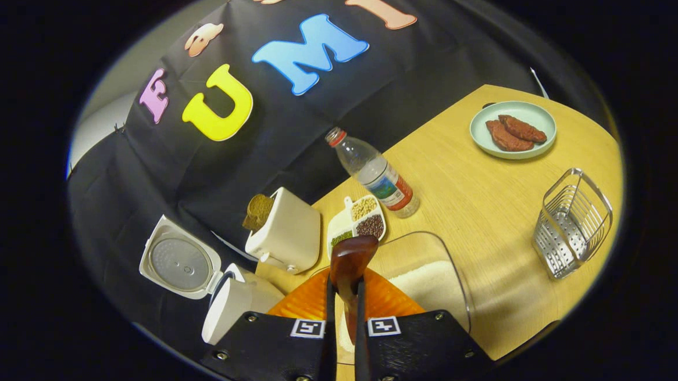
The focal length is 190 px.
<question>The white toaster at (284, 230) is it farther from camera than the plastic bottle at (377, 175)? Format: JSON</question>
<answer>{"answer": true}</answer>
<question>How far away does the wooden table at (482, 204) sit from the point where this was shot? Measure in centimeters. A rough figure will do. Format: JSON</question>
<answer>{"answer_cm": 24}</answer>
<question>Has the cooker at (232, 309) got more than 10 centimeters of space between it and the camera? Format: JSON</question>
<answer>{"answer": true}</answer>
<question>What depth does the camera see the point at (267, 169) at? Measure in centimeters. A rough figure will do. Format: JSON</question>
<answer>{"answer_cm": 78}</answer>
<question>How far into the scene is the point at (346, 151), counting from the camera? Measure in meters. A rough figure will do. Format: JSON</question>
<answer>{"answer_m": 0.28}</answer>
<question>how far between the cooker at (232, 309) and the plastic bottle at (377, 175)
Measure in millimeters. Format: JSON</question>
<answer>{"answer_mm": 376}</answer>
